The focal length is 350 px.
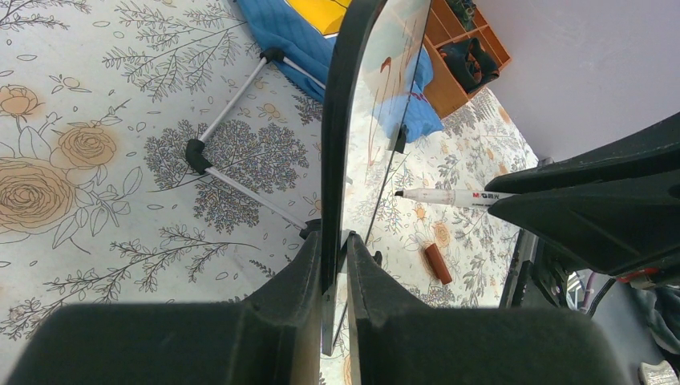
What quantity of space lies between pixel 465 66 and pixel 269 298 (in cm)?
48.2

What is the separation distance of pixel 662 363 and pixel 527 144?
479mm

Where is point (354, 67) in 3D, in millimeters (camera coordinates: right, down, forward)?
(3, -32, 87)

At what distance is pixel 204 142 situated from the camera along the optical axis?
0.824 feet

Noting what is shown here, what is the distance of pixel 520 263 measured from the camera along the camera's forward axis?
0.485 meters

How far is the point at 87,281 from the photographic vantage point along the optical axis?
0.579 feet

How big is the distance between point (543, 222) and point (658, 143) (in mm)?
65

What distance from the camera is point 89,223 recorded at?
0.614 ft

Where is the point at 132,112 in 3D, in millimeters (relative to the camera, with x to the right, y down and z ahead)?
(-139, -55, 226)

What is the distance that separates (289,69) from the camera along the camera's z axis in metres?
0.333

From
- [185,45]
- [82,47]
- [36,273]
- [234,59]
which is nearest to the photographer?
[36,273]

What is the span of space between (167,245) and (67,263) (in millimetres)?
49

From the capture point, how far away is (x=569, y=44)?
66.4 cm

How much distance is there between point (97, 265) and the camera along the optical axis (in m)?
0.182

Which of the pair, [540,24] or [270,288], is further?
[540,24]

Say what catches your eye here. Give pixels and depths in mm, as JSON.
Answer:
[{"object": "red marker cap", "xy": [437, 264], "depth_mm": 352}]

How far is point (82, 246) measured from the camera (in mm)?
181

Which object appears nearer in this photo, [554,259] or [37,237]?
[37,237]
